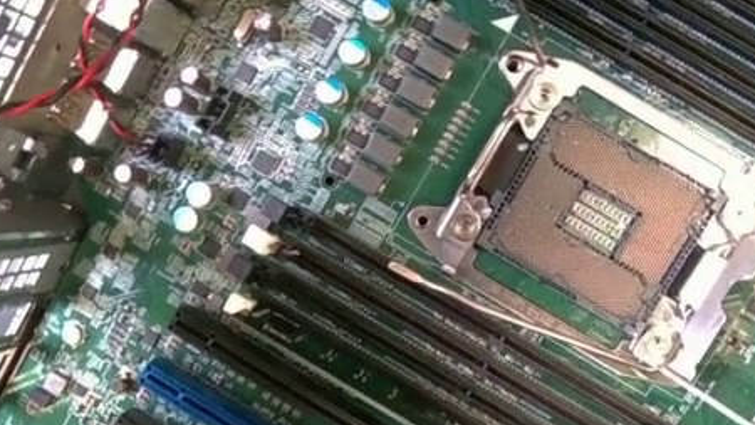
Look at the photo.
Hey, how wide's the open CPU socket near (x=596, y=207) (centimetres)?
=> 5.9 centimetres.
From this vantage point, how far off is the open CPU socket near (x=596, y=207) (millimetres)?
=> 207 millimetres.
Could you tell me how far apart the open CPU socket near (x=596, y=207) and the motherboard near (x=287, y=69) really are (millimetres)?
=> 108 millimetres.
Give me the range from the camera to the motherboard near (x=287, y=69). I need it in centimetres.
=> 21.2 centimetres.
